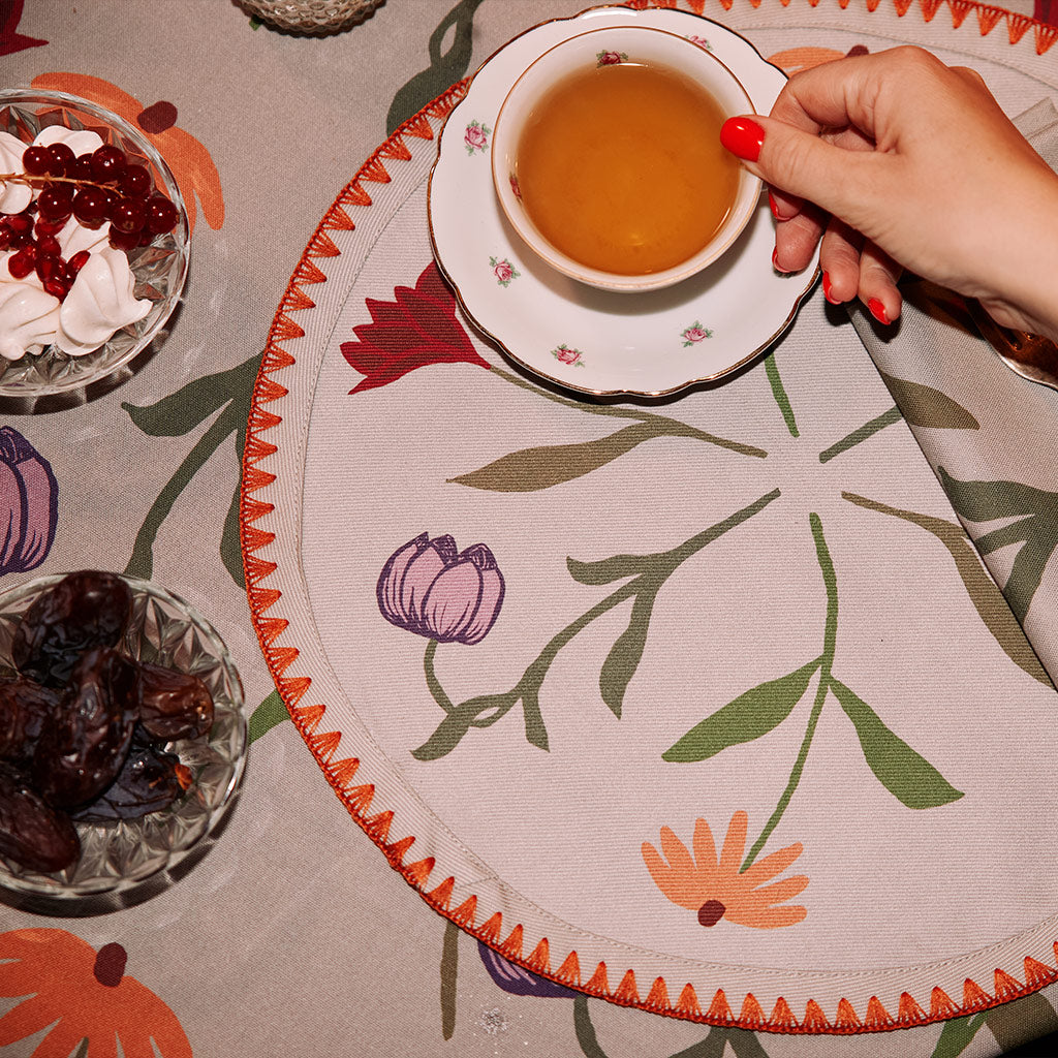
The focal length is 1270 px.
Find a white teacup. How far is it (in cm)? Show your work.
Location: (585, 61)
Endpoints: (611, 28), (623, 290)
Size in pixels = √((623 − 611)² + (290 − 28)²) = 262 px
Actual size ≈ 8.9 cm
Distance from the camera = focal length × actual size ÷ size in pixels = 1270 × 8.9 ÷ 262 = 43.1 cm
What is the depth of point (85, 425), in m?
0.48
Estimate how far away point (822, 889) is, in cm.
44.4
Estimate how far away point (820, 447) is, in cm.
46.1
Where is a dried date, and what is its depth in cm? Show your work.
Location: (87, 732)
Endpoints: (57, 805), (119, 655)
Size in pixels = √((119 − 57)² + (805 − 655)²) = 162 px
Actual size ≈ 5.2 cm
Distance from the camera = focal length × actual size ÷ size in pixels = 1270 × 5.2 ÷ 162 = 40.8 cm
